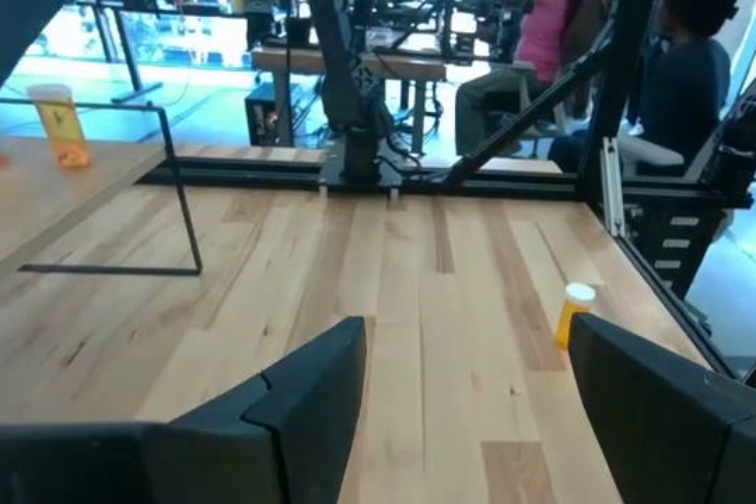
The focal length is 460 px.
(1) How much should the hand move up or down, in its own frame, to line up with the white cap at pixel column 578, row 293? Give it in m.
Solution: The gripper should go 0.12 m down.
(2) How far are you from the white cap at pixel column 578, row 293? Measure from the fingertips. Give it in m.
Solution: I estimate 0.33 m.
